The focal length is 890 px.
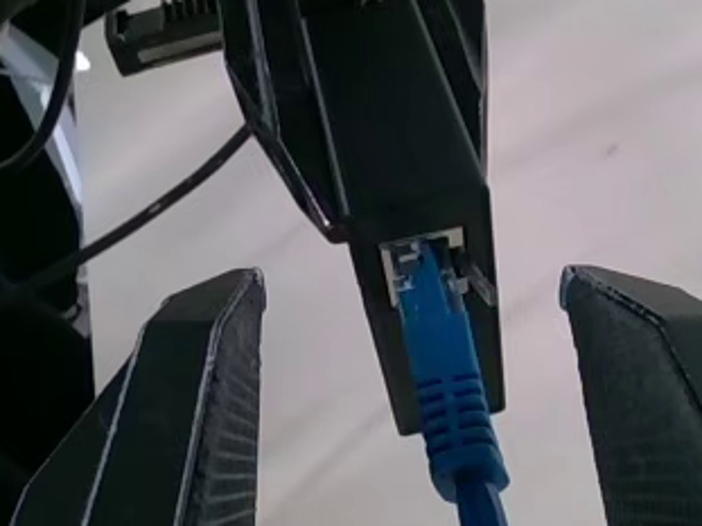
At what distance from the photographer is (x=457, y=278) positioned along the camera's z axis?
0.117 m

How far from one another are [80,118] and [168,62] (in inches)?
15.86

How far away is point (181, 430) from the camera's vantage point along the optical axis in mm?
68

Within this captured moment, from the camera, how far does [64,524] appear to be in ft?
0.204

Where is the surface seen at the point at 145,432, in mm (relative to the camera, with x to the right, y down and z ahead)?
(-16, 13, 68)

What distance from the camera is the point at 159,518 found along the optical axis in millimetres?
61

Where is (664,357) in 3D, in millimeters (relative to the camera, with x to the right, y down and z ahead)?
(26, 8, 75)

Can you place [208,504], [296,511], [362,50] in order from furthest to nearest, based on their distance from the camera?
[296,511] → [362,50] → [208,504]

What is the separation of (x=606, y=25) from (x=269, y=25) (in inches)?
11.06

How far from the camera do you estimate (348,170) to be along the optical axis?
122 millimetres

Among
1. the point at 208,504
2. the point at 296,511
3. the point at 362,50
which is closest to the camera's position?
the point at 208,504

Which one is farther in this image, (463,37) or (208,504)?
(463,37)

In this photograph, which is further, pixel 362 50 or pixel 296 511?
pixel 296 511

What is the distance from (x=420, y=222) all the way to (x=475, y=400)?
2.8 cm

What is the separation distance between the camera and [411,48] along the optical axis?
13.2 cm

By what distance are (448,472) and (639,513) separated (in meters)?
0.020

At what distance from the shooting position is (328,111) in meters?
0.128

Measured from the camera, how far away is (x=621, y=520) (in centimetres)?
9.4

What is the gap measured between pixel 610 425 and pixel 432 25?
81mm

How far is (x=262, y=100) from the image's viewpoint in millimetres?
143

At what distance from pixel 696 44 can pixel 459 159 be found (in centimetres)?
28.0

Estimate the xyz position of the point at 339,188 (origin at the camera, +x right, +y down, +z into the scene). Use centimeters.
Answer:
(-0.1, -1.0, 12.2)

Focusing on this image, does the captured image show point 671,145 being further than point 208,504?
Yes
